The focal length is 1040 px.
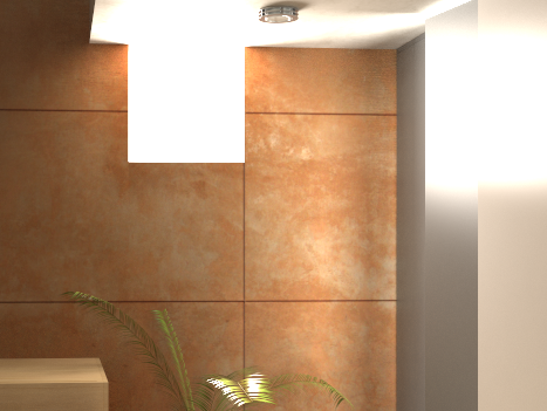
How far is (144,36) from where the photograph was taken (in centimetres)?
512

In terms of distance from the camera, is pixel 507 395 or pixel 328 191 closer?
pixel 507 395

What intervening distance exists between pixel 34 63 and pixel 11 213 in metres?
0.77

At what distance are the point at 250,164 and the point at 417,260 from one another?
38.4 inches

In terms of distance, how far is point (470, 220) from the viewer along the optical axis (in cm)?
438

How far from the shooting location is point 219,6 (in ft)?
14.9

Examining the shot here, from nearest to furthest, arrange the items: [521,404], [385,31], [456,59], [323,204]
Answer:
[521,404]
[456,59]
[385,31]
[323,204]

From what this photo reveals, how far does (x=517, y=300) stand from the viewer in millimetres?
3590

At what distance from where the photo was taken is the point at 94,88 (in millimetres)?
5247

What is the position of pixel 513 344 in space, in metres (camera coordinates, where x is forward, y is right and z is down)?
(3.61, 0.81, 0.47)

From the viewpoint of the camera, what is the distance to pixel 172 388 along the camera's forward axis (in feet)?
16.2

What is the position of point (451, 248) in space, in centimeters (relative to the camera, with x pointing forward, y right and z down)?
(450, 75, 19)

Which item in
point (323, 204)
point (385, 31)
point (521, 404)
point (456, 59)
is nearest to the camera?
point (521, 404)

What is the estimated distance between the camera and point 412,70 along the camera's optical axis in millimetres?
5313

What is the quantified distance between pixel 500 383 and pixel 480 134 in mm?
906

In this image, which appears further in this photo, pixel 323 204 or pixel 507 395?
pixel 323 204

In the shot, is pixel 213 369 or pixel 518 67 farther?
pixel 213 369

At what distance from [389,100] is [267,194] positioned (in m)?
0.82

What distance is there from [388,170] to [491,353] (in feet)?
6.24

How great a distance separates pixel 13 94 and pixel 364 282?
205 cm

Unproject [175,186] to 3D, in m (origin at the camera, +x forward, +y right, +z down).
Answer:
(5.31, -0.50, -0.10)

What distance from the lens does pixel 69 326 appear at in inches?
203

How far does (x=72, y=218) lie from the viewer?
17.0 feet
